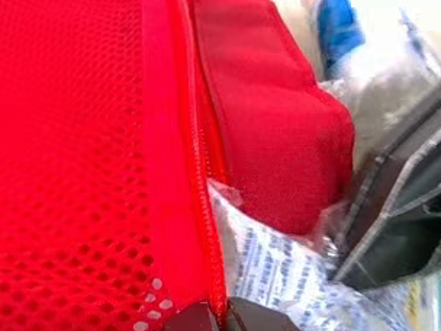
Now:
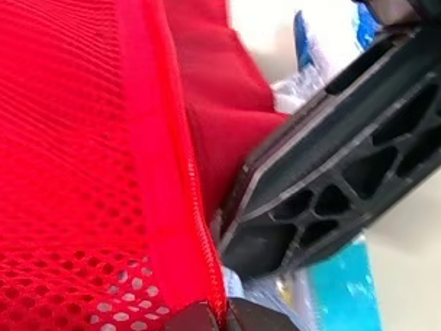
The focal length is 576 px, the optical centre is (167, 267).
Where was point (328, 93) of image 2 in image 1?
moved
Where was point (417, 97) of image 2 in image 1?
moved
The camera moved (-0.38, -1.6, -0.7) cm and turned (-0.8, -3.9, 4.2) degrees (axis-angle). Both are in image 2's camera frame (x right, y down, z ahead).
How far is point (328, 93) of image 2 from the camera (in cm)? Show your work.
Same point in image 1: it moved, so can't triangulate
Depth ≈ 13.0 cm
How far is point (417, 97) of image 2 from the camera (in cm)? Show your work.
Same point in image 1: it moved, so can't triangulate
Depth ≈ 11.7 cm
